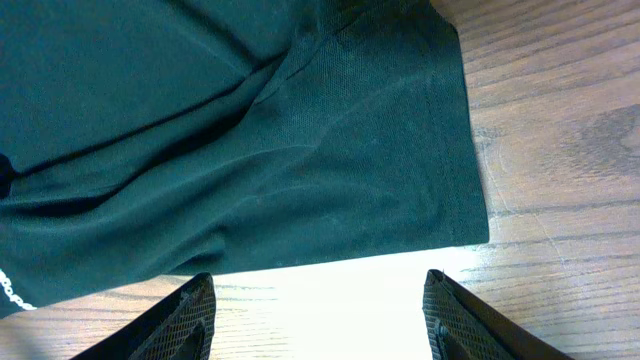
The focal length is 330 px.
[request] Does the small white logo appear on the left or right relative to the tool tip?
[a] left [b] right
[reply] a
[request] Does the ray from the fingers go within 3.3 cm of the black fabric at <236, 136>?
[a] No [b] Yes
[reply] a
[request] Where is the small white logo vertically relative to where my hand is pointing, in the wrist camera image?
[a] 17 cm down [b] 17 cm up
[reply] a
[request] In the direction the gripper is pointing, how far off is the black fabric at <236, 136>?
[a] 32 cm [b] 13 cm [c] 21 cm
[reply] b
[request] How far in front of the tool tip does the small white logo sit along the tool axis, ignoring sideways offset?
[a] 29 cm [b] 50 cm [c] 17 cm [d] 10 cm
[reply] c
